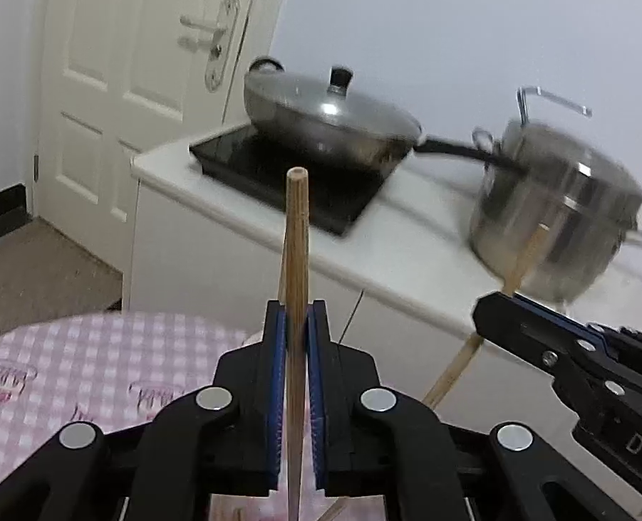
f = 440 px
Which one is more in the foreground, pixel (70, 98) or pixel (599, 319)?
pixel (599, 319)
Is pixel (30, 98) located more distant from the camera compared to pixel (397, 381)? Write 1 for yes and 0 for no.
1
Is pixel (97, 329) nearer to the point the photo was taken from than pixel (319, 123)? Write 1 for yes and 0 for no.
1
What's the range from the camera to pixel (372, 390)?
about 87 mm
